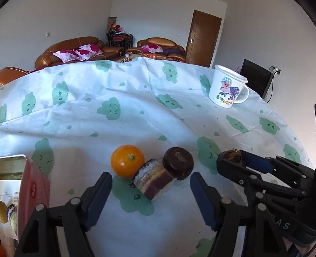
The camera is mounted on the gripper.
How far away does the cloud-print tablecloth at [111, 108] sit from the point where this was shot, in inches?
9.3 inches.
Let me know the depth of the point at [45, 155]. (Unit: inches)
5.2 inches.
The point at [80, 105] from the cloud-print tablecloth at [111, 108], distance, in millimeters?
67 millimeters.
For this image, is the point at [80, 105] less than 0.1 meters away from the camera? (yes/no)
No.
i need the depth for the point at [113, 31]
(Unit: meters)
3.036 meters.
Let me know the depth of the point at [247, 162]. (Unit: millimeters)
142 millimeters.
